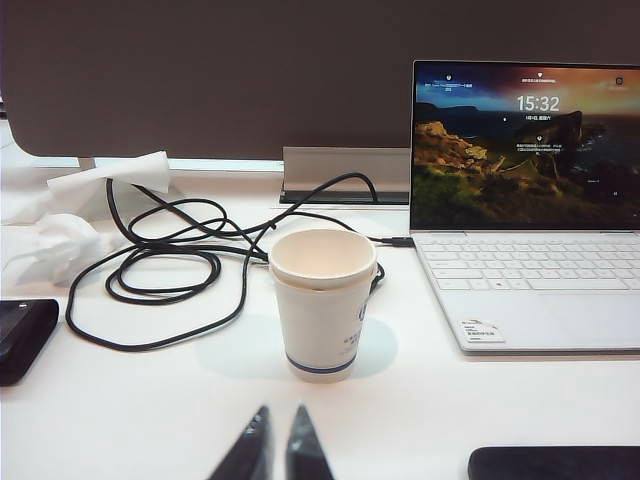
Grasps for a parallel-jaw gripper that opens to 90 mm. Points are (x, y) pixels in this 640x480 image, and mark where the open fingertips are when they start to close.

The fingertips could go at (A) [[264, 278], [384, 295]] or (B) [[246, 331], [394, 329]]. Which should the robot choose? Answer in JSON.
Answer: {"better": "A", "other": "slips"}

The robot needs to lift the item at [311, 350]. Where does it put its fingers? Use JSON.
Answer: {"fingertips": [[257, 286], [386, 289]]}

